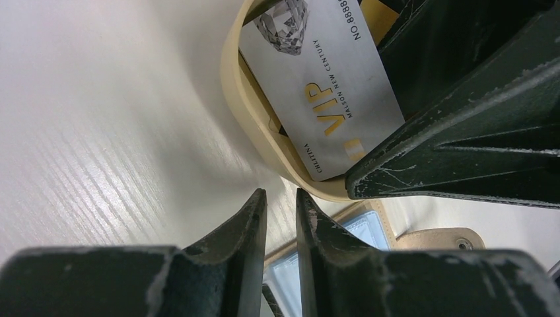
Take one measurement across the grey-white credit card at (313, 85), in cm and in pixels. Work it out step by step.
Real size ≈ 5.3 cm
Edges: (273, 108), (377, 50)
Apparent size = √((377 − 273)² + (108 − 50)²) = 119 px
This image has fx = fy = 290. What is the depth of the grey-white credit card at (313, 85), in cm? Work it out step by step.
Distance = focal length × real size ÷ apparent size = 290 × 5.3 ÷ 119 = 12.9 cm
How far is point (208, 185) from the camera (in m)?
0.15
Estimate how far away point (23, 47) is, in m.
0.12
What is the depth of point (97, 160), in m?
0.13
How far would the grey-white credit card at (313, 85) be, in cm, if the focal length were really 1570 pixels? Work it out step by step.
Distance = focal length × real size ÷ apparent size = 1570 × 5.3 ÷ 119 = 69.9 cm
